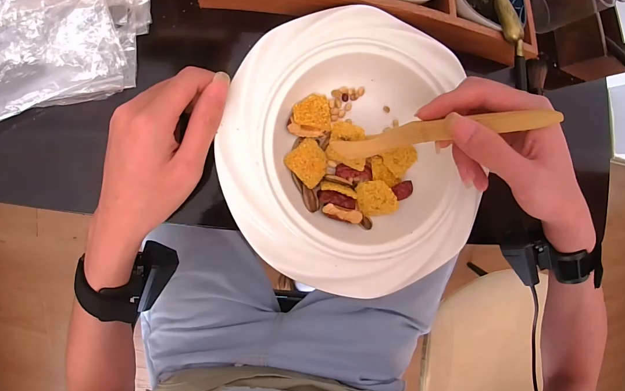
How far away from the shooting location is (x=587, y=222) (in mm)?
225

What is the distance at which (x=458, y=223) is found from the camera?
0.902ft

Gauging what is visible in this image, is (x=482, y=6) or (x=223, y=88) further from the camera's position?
(x=482, y=6)

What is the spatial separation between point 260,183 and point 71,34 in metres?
0.194

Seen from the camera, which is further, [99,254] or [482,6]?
[482,6]

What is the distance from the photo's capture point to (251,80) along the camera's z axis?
23.7cm

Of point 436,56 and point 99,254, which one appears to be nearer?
point 99,254

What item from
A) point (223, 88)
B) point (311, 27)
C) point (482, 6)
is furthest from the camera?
point (482, 6)

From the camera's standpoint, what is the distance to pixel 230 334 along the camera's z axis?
44.6cm

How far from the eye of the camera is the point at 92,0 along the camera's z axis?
0.204 metres

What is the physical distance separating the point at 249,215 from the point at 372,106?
0.137 metres

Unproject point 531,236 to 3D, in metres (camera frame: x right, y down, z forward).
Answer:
(0.192, 0.036, 0.270)

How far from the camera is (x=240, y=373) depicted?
40.2 cm

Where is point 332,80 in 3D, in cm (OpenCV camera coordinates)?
(1.7, -9.2, 27.9)

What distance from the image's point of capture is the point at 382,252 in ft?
0.864

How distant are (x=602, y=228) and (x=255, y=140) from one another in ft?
1.654

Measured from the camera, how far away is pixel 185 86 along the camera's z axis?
0.208m

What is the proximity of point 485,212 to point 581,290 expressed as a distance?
121 millimetres

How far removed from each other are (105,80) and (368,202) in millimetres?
237

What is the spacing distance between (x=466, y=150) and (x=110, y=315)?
0.950ft

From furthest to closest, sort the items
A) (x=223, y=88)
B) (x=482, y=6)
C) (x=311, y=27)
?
(x=482, y=6), (x=311, y=27), (x=223, y=88)

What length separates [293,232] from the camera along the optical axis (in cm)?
24.9

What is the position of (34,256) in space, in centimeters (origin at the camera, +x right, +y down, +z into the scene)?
(-85.6, 19.4, 85.6)
